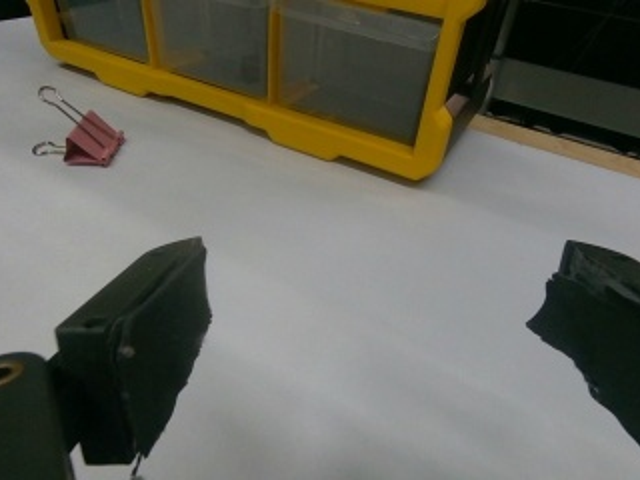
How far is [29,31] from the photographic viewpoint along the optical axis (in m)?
0.508

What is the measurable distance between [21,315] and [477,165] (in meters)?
0.304

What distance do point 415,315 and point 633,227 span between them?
0.611 feet

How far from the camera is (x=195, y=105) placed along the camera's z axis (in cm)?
38.3

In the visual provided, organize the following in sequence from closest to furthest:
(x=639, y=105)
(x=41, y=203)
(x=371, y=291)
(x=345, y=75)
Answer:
(x=371, y=291)
(x=41, y=203)
(x=345, y=75)
(x=639, y=105)

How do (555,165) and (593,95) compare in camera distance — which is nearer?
(555,165)

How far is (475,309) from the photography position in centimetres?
21.5

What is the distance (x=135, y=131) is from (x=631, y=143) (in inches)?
65.38

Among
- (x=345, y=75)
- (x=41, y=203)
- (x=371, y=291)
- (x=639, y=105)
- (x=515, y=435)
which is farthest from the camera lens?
(x=639, y=105)

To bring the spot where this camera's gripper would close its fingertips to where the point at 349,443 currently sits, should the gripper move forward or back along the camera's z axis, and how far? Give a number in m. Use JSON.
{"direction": "forward", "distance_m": 0.046}

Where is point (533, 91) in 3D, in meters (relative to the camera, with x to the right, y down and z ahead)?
(0.773, -0.540, 1.540)

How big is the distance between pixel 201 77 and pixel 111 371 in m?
0.341

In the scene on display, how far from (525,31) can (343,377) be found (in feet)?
5.412

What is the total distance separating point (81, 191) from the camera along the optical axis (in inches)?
10.58

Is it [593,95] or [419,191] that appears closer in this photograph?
[419,191]

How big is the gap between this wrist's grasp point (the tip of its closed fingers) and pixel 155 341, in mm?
58

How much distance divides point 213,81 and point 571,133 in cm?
156.8

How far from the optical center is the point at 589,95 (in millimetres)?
1445

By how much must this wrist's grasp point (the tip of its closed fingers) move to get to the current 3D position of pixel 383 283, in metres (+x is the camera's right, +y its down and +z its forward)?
(0.020, 0.016, 0.113)

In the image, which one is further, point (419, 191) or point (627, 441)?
point (419, 191)

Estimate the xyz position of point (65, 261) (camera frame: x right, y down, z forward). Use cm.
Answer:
(-12.7, 1.1, 22.1)

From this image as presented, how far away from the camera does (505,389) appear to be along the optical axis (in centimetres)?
18.0

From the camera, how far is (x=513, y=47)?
4.931 ft

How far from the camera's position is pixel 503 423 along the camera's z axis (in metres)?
0.167

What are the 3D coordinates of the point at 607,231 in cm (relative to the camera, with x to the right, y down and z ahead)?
(18.9, -0.6, 27.7)

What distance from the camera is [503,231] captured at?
0.269 metres

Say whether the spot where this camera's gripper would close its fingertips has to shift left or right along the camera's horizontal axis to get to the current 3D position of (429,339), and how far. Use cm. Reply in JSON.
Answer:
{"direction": "right", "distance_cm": 3.7}
